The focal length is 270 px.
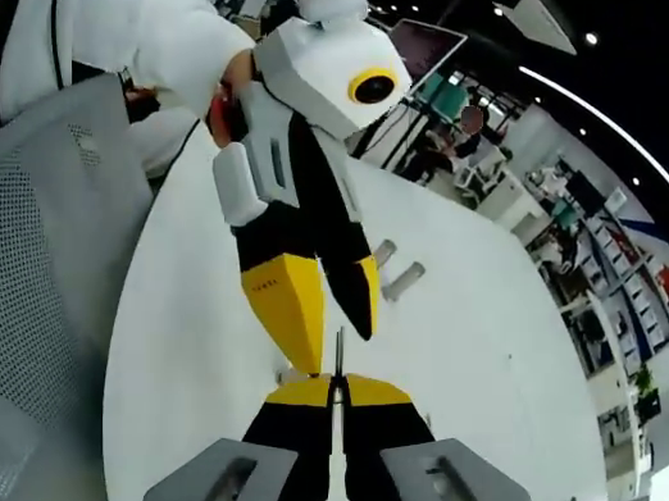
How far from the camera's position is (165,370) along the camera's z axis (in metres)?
0.174

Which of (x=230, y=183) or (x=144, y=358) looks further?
(x=144, y=358)

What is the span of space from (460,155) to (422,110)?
754mm

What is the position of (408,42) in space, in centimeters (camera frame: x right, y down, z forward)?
(22.7, -62.0, 61.9)

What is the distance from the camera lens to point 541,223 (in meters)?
2.872

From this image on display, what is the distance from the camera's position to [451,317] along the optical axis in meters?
0.393

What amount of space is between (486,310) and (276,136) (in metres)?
0.502

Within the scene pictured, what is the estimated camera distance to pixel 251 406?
0.627 feet

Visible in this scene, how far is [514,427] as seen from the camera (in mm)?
297

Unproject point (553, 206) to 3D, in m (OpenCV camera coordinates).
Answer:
(3.101, -0.631, 2.909)

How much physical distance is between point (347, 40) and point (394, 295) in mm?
299

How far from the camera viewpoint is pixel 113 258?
8.15 inches

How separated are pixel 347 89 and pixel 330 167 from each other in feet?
0.152

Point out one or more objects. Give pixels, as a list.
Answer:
- cotter pin (338,355)

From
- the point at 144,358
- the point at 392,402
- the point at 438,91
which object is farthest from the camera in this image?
the point at 438,91

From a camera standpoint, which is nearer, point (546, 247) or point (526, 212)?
point (526, 212)

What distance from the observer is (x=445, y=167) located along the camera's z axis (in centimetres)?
219.8

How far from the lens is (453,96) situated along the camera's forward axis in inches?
57.67
